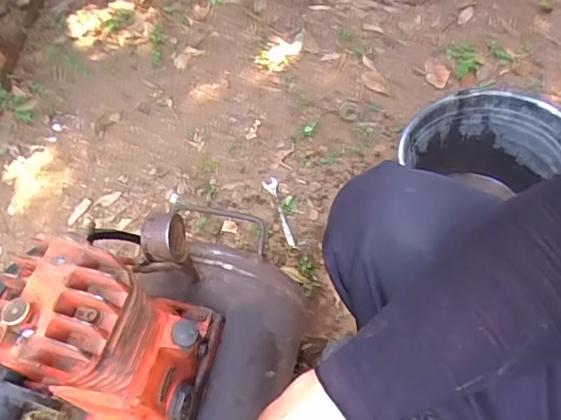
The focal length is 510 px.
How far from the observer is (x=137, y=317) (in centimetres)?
39.6

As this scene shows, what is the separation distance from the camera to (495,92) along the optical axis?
77.9cm

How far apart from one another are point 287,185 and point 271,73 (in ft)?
0.958

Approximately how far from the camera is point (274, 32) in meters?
1.178

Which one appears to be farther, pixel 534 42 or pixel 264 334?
pixel 534 42

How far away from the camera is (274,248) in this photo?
3.094 ft

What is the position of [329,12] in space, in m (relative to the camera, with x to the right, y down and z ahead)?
(0.116, -0.466, 1.192)

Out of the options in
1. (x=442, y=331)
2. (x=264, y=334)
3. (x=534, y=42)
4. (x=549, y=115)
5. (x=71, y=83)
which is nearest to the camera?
(x=442, y=331)

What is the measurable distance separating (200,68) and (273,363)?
0.758 meters

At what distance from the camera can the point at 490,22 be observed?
106.5 centimetres

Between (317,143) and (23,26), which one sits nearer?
(317,143)

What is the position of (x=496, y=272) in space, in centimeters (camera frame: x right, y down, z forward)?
(13.3, 3.8, 31.0)

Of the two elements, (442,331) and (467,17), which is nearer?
(442,331)

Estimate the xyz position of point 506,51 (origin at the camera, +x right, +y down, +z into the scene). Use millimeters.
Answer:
(462, -323, 1033)

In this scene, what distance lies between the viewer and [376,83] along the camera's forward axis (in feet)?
3.599

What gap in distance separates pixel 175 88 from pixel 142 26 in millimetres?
216

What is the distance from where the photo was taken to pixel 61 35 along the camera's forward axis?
3.960 ft

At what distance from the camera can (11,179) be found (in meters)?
1.051

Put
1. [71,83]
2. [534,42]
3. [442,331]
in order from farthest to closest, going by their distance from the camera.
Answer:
[71,83]
[534,42]
[442,331]

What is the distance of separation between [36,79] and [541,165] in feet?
3.492

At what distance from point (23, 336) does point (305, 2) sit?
1.103 m

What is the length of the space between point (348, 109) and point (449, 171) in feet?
0.903

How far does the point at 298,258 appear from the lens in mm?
918
